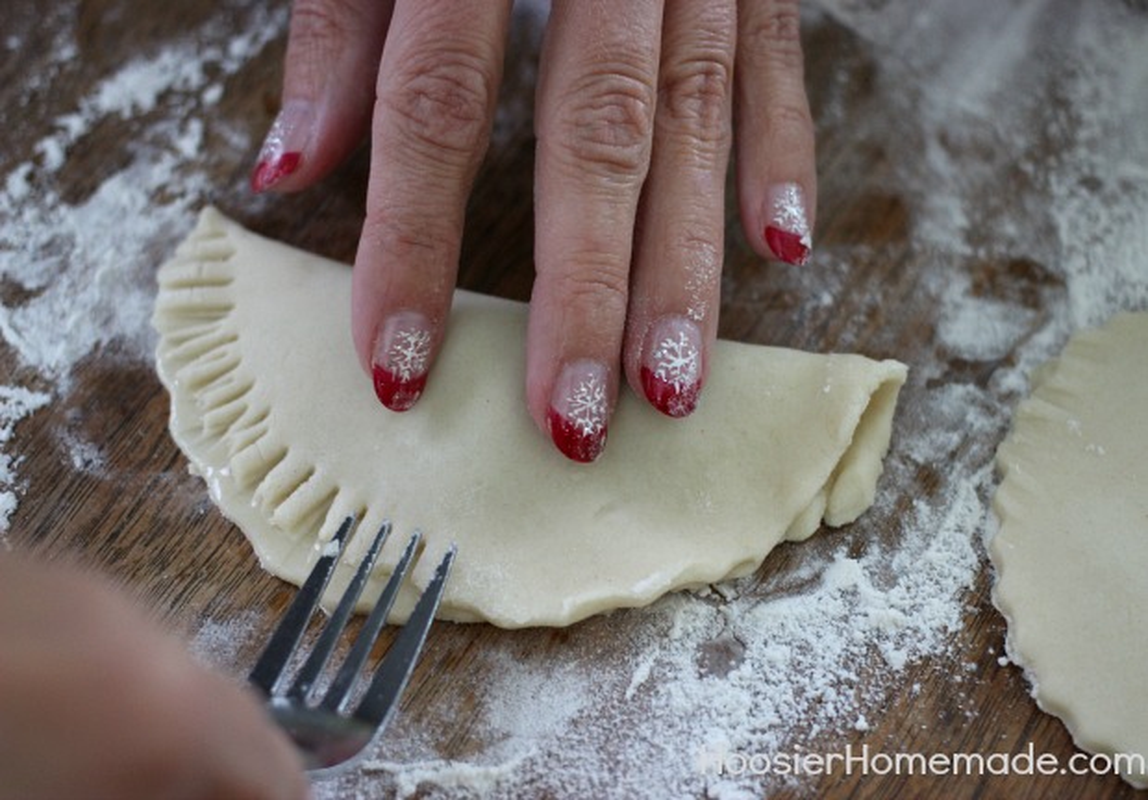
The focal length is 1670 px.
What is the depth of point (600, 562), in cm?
29.7
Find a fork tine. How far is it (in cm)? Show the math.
Position in the image: (297, 615)
Opposite edges: (258, 687), (350, 517)
Apparent size = √((350 - 258)² + (687 - 517)²) = 193 px
Actual size ≈ 3.2 cm
Distance = focal length · actual size / apparent size = 1670 · 3.2 / 193 = 27.7 cm
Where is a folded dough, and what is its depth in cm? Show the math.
Position in the image: (487, 443)
Opposite edges: (165, 382), (860, 510)
Apparent size = √((860 - 165)² + (510 - 382)²) = 707 px
Actual size ≈ 13.0 cm
Distance = focal length · actual size / apparent size = 1670 · 13.0 / 707 = 30.7 cm
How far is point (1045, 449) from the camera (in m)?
0.316
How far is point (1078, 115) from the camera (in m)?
0.370
